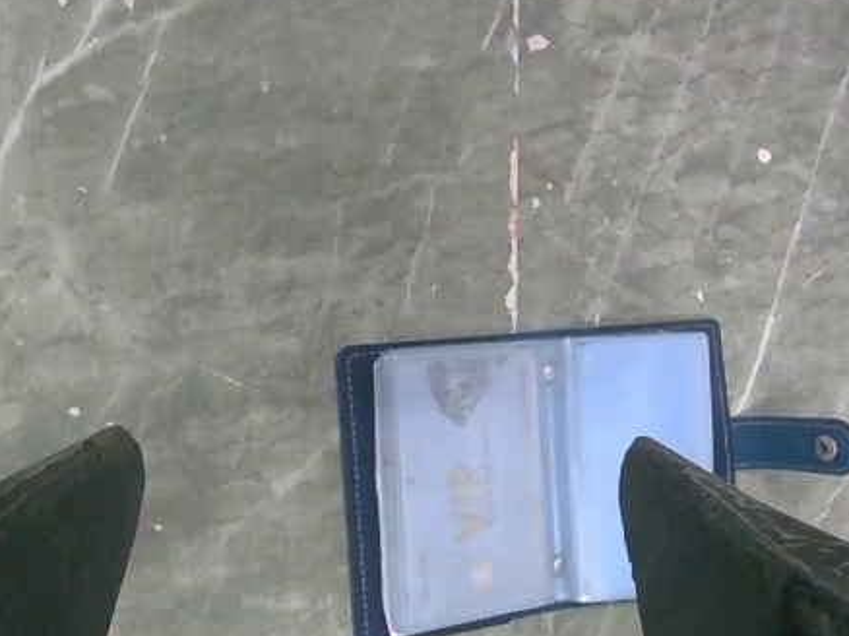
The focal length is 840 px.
<question>How far is the card holder seen at 491,421 beyond where the jaws currently end, along the gripper axis? Use a full sentence.</question>
<answer>Along where the gripper points, the separation between its tips and the card holder seen at 491,421 is 0.085 m.</answer>
<question>Relative to my fingertips, how far to the side is the card holder seen at 491,421? Use a full sentence.</question>
<answer>Relative to the jaws, the side-to-side position of the card holder seen at 491,421 is 0.033 m to the right.</answer>
